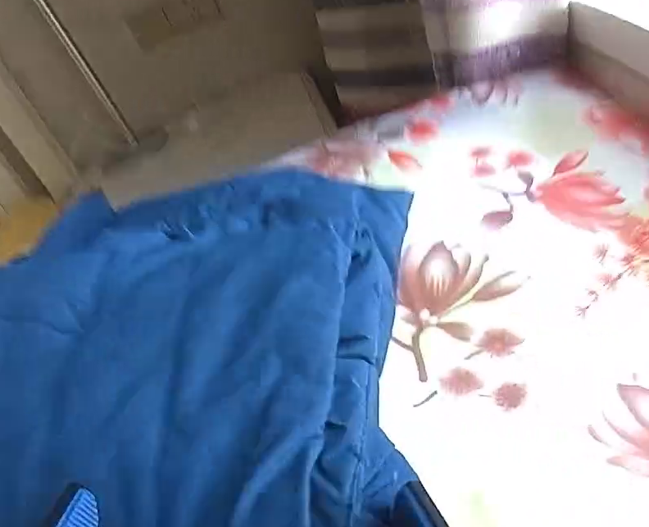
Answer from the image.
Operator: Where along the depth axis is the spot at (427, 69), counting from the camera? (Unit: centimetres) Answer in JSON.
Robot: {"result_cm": 62.6}
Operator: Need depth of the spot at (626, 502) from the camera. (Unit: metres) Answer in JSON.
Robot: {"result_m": 0.128}
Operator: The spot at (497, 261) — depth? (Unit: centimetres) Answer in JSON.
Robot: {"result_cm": 22.2}
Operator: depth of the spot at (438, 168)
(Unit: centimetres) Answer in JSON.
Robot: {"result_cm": 28.7}
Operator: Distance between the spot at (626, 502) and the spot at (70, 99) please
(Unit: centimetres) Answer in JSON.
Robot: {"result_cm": 104.5}
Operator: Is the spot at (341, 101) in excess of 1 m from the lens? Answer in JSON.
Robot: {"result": false}
